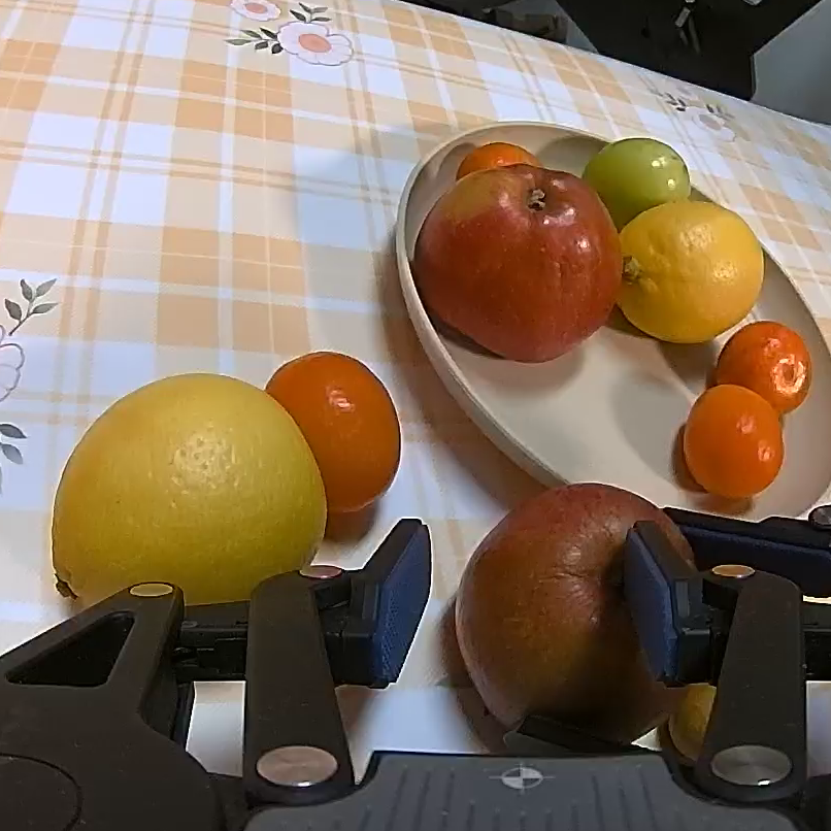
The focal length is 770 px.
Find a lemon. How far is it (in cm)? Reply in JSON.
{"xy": [192, 485], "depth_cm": 13.8}
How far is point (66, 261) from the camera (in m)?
0.207
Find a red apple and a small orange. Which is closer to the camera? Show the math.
Red apple: at (519, 247), depth ~ 22.7 cm
Small orange: at (335, 400), depth ~ 18.7 cm
Compare the depths: 18.7 < 22.7
Closer: small orange
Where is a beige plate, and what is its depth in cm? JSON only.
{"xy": [593, 414], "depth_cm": 26.5}
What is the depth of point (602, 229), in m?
0.243
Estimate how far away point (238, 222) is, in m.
0.249
